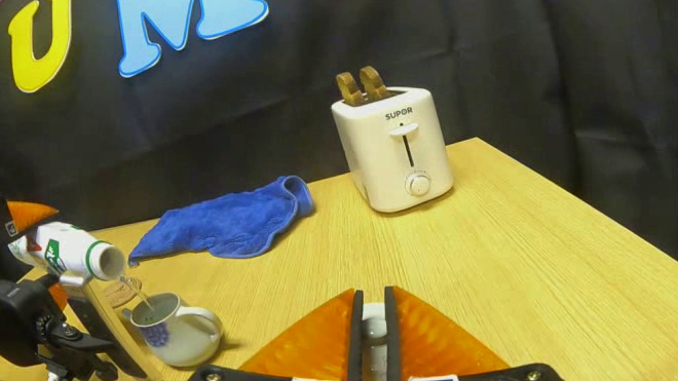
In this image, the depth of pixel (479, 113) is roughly 62.6 centimetres.
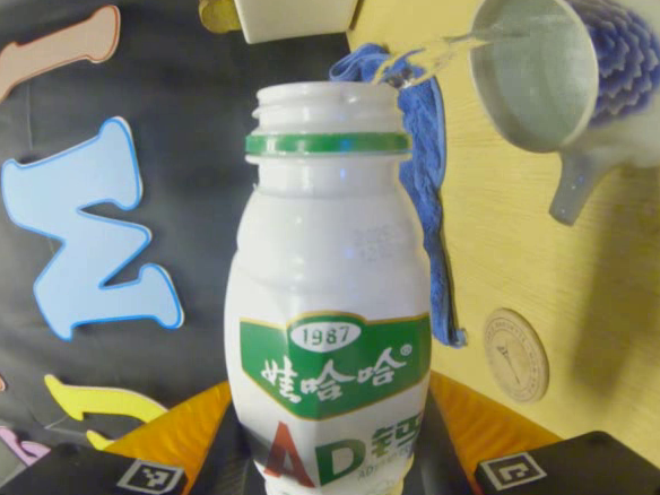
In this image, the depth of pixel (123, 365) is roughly 55.2 centimetres.
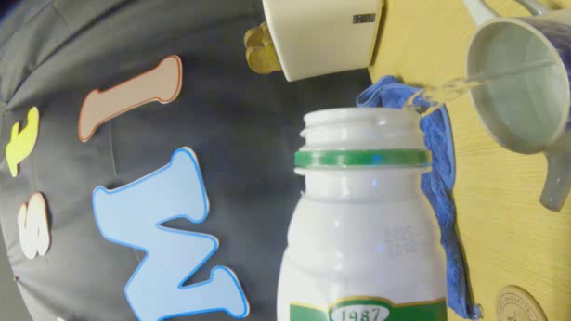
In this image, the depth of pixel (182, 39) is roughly 68.6 centimetres.
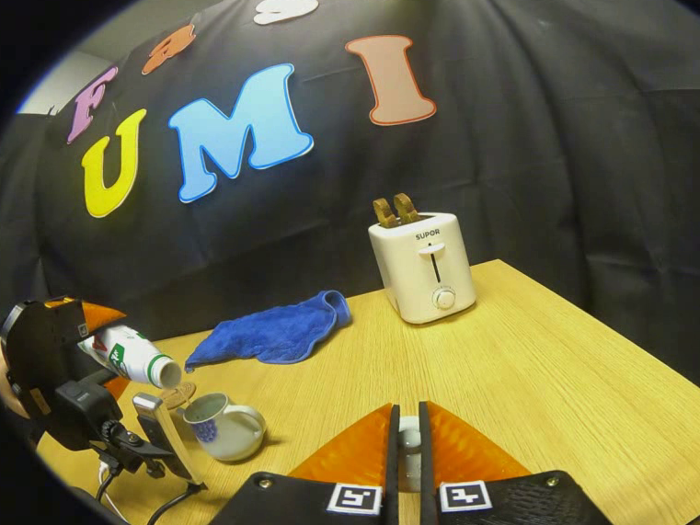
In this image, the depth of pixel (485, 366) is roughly 26.4 centimetres.
